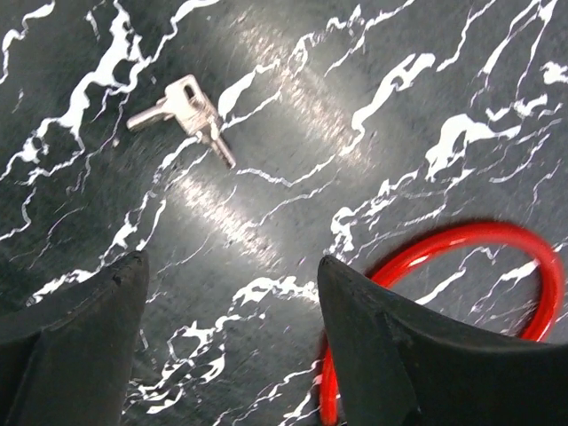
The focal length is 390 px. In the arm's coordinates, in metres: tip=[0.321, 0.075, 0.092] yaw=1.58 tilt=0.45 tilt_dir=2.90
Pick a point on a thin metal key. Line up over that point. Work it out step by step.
Thin metal key: at (185, 104)
Going straight down, the gripper lands at: (216, 191)
Gap right in the image ≈ -0.016 m
Gap up in the image ≈ 0.049 m
Image right, in the arm's axes = (cos(yaw), sin(yaw)) = (cos(1.58), sin(1.58)) = (-0.009, 1.000)
Image up, in the arm's axes = (-sin(yaw), cos(yaw)) = (-1.000, -0.009)
Move = gap right · image right + gap up · image up = -0.016 · (-0.009, 1.000) + 0.049 · (-1.000, -0.009) = (-0.049, -0.016) m
Target = tip + move = (0.321, 0.075) + (-0.049, -0.016) = (0.272, 0.059) m
Length of the move = √((-0.049)² + (-0.016)²) = 0.052 m
Lined up before the move (within 0.02 m)? 0.052 ≥ 0.02, so no
